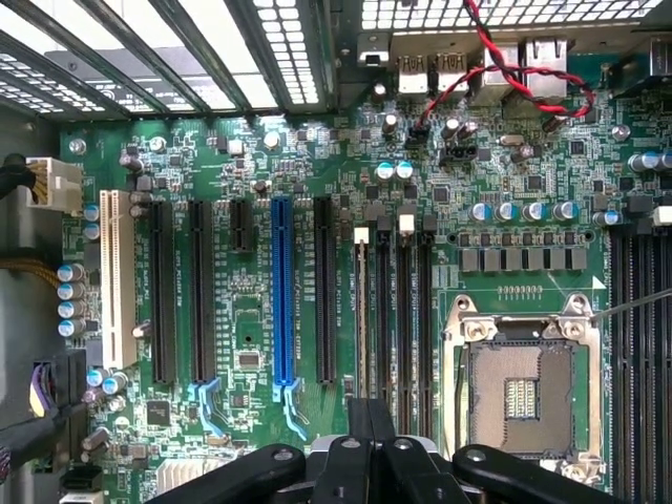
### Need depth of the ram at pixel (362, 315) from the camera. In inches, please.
8 in.

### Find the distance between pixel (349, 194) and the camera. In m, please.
0.21 m.

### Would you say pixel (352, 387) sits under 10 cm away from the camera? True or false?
False.

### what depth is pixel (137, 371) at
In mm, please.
211 mm.

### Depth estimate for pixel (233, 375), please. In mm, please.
209 mm.

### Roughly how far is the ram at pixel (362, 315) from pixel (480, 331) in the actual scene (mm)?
57 mm.

